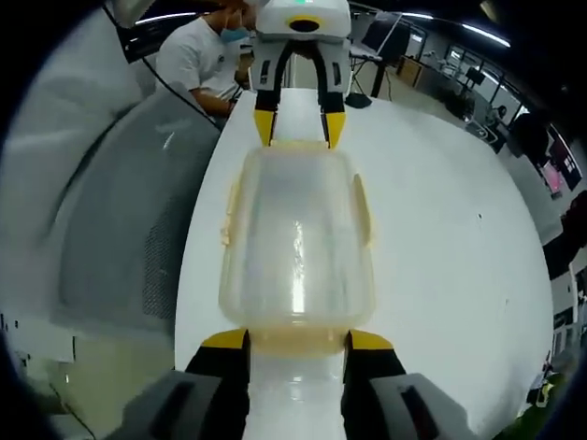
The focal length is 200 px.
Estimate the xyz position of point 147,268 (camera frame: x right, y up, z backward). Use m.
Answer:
(-0.201, -0.063, -0.209)

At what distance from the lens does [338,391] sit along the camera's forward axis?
158 mm

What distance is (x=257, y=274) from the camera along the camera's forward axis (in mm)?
184

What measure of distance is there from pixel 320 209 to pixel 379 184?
0.164 meters

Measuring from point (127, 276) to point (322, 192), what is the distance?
0.268 m

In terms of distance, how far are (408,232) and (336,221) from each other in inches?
5.76

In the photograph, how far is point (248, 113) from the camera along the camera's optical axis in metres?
0.430

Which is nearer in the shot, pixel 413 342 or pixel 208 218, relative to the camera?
pixel 413 342

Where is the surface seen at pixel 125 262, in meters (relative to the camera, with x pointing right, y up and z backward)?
(-0.212, -0.048, -0.177)

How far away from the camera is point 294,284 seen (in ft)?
0.592

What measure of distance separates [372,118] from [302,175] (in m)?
0.370

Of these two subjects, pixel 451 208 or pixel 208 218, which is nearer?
pixel 208 218

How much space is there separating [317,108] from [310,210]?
36.7 centimetres

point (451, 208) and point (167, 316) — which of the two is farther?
point (451, 208)

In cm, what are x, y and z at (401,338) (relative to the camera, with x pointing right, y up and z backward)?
(13.9, -15.0, -19.1)

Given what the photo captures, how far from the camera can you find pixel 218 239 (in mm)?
255

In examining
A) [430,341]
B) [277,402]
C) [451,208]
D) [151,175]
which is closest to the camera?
[277,402]

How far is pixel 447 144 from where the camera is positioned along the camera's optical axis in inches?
17.60

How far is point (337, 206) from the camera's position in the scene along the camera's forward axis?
225 mm

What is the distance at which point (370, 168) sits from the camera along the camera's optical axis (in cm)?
34.0

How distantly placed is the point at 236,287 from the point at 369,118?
507 mm

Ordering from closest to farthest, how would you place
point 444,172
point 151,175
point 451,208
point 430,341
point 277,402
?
point 277,402 < point 430,341 < point 151,175 < point 451,208 < point 444,172

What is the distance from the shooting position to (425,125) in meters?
0.488
